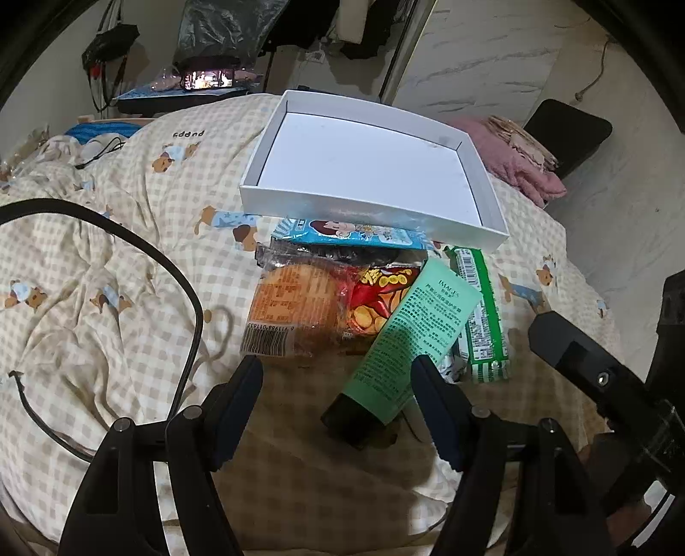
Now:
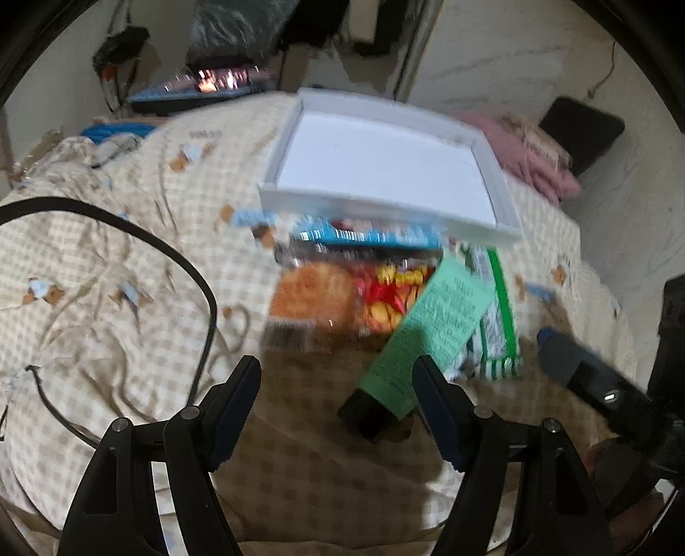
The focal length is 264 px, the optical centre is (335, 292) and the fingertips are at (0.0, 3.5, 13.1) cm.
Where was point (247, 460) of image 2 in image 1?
[230, 468]
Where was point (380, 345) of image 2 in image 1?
[364, 349]
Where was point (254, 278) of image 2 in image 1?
[235, 281]
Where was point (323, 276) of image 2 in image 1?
[305, 278]
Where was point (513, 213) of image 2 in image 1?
[499, 215]
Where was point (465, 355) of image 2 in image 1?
[451, 358]
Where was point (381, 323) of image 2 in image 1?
[364, 326]
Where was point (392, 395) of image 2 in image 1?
[377, 400]
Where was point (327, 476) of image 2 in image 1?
[312, 483]
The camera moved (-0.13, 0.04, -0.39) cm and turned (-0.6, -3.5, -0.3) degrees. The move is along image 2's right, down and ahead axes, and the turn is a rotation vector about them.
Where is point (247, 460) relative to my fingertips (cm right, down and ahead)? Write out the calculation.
In image 1: (230, 468)
Lens distortion: too large to triangulate
Estimated depth ≈ 12.1 cm
Right of the camera ≈ -5.0 cm
Down from the camera ≈ 9.6 cm
From the fingertips = (right, down, depth) - fingertips = (-5.0, 9.6, 12.1) - (0.0, 3.5, 13.1) = (-5.0, 6.1, -1.0) cm
Is that point where the fingertips would close? no
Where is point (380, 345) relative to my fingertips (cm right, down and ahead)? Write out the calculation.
In image 1: (364, 349)
Lens distortion: small
With the camera's turn undone = (364, 349) rotated by (0.6, 3.5, 0.3) degrees = (380, 347)
Disparity in y = 347 - 345 = 2 px, too small to triangulate
Estimated depth ≈ 18.1 cm
Right of the camera ≈ 3.2 cm
Down from the camera ≈ 3.8 cm
From the fingertips = (right, down, depth) - fingertips = (3.2, 3.8, 18.1) - (0.0, 3.5, 13.1) = (3.2, 0.3, 5.0) cm
Is that point where the fingertips would close? no
